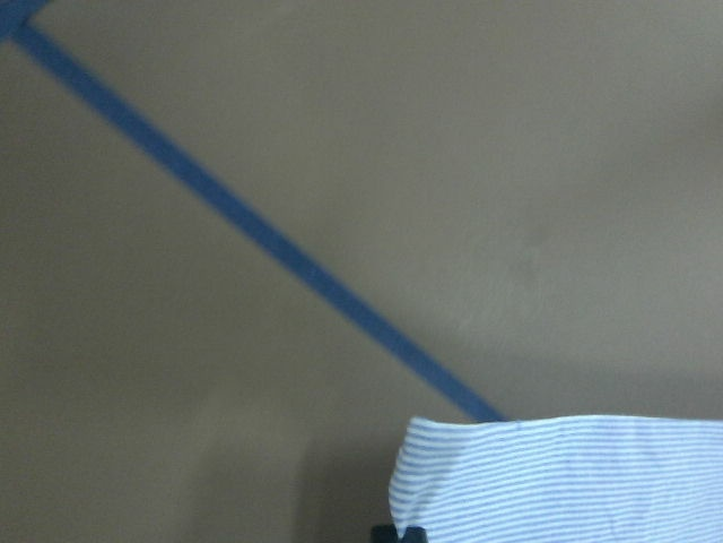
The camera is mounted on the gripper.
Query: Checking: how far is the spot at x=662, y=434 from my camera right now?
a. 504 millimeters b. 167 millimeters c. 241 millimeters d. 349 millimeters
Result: c. 241 millimeters
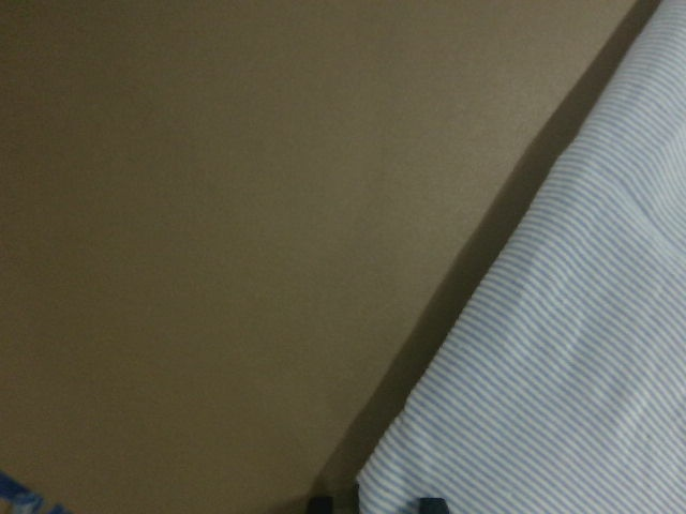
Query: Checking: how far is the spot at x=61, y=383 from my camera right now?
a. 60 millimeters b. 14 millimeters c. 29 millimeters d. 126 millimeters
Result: d. 126 millimeters
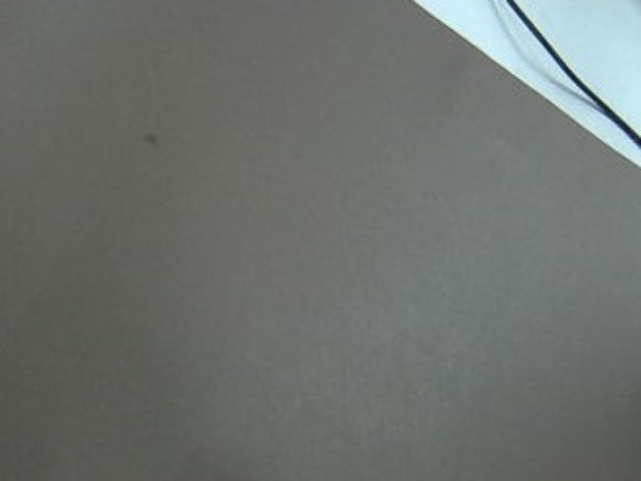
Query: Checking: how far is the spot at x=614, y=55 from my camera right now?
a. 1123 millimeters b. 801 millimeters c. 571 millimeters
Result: c. 571 millimeters
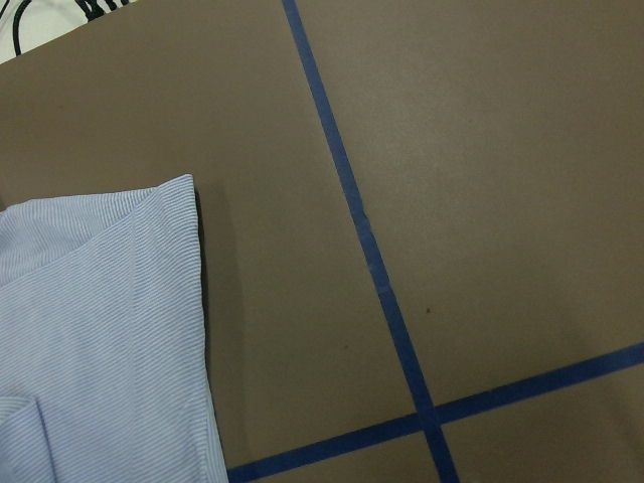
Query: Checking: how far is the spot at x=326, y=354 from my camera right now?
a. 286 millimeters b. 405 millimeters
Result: a. 286 millimeters
